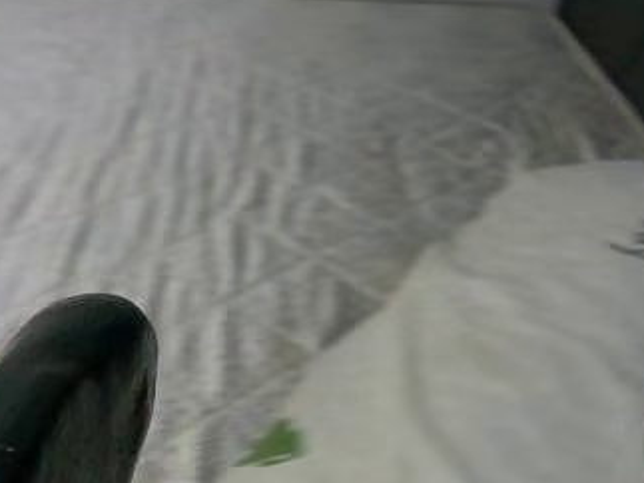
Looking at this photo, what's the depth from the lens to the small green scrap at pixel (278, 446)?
0.410 m
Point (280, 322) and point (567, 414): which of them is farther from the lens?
Point (280, 322)
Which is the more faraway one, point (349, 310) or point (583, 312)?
Point (349, 310)
